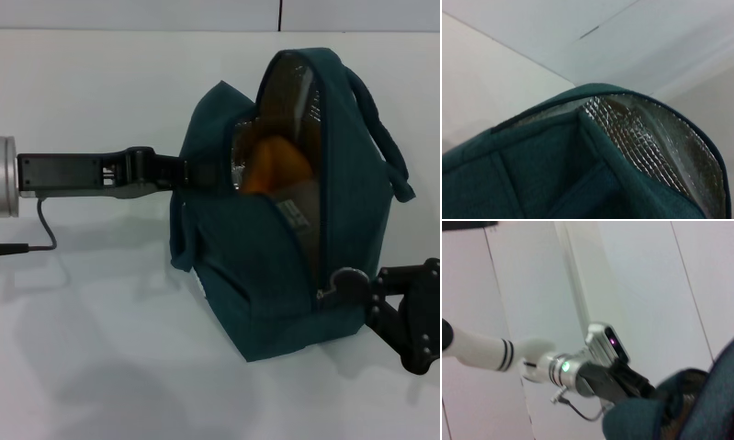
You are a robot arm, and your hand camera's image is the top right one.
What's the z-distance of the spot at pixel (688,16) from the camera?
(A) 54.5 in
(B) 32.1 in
(B) 32.1 in
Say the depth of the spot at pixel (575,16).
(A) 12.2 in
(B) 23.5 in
(B) 23.5 in
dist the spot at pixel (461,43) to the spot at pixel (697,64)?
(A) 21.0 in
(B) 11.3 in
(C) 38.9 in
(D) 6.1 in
(C) 38.9 in
